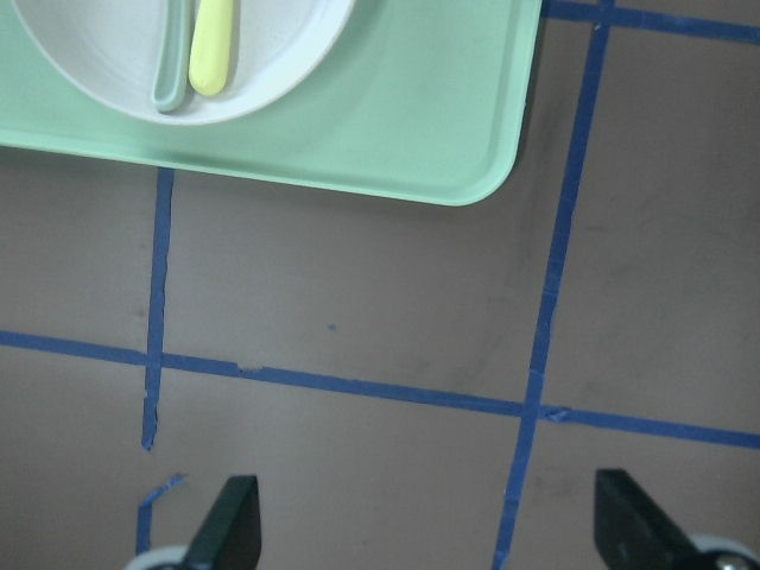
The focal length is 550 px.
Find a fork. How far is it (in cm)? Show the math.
Position in the image: (215, 49)
Endpoints: (192, 44), (232, 50)
Size in the image = √((232 − 192)² + (50 − 44)²) = 40 px
True size ≈ 2.2 cm
Distance from the camera = focal length × true size ÷ size in the image = 550 × 2.2 ÷ 40 = 30.2 cm
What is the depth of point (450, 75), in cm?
31.7
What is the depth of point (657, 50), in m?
0.311
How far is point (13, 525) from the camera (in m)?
0.381
